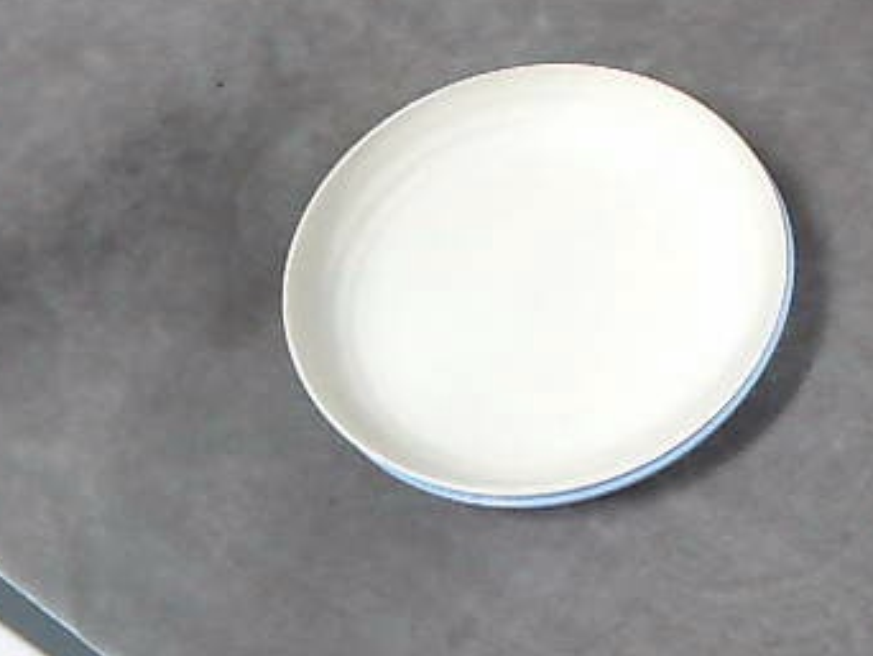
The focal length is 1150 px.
How wide must the gripper open to fit around the white plate, in inches? Tell me briefly.
=> 7.8 inches
Depth reading at the white plate, in inches? Tell me briefly.
=> About 19.0 inches from the camera.
